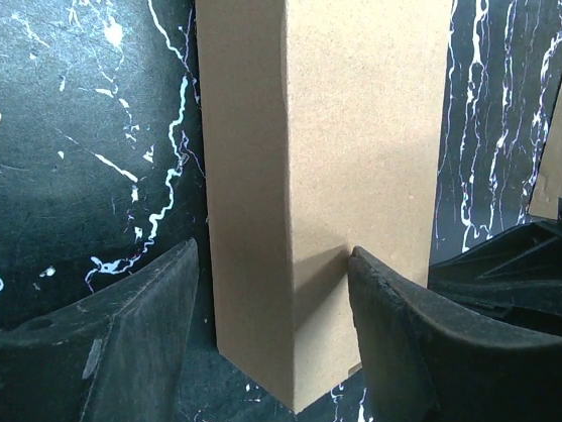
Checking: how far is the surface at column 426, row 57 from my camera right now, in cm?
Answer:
15.4 cm
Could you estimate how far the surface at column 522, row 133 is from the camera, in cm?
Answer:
38.1 cm
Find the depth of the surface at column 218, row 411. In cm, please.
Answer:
19.5 cm
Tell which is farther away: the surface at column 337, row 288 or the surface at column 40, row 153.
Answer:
The surface at column 337, row 288
